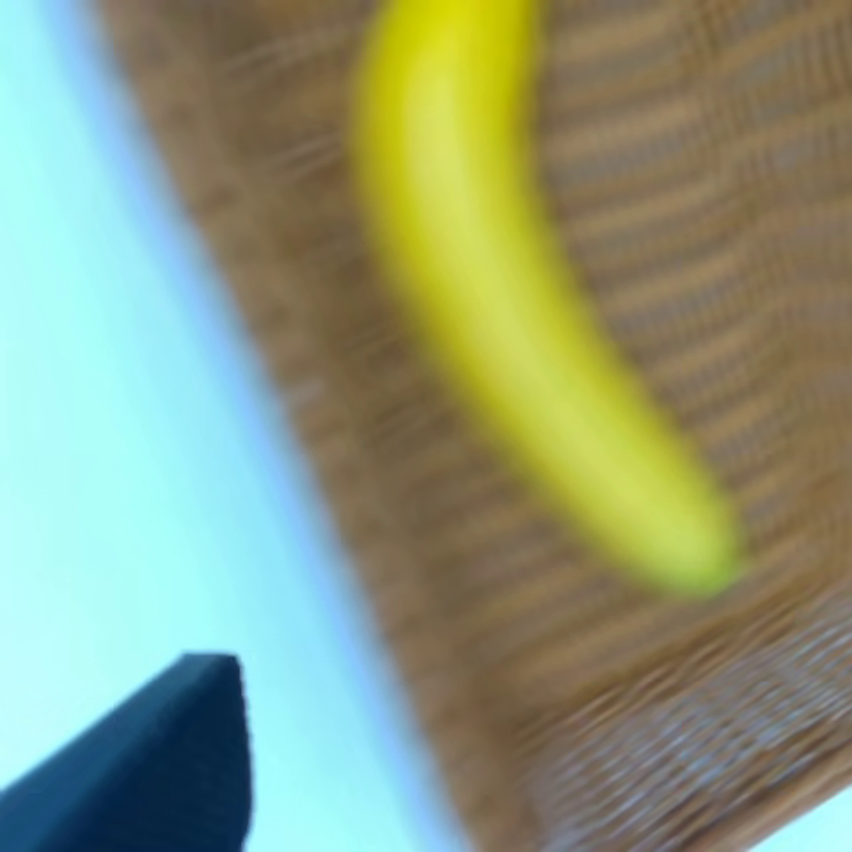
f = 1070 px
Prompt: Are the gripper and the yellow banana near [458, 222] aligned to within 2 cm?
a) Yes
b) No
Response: b) No

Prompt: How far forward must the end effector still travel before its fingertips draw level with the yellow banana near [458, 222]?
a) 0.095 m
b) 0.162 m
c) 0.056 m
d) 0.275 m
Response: b) 0.162 m

